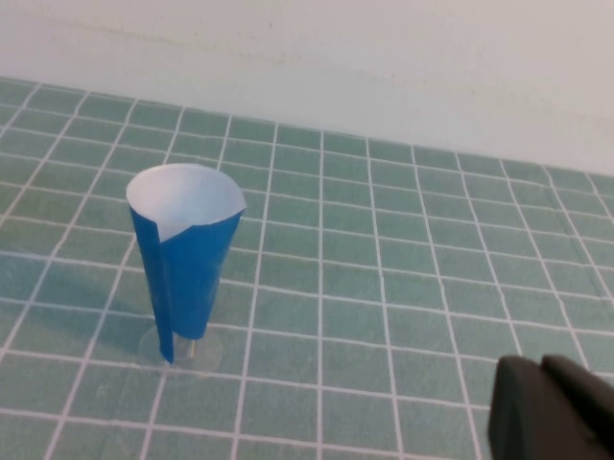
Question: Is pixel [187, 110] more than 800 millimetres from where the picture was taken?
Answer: no

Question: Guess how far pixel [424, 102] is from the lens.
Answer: 561 millimetres

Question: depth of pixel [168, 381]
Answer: 334 millimetres

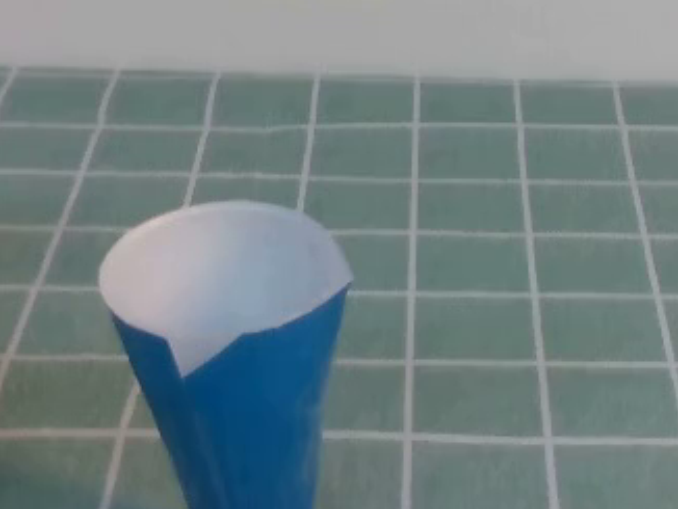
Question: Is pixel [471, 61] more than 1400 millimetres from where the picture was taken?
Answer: no

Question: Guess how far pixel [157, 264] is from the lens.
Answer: 306 millimetres

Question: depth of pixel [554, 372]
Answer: 425 millimetres

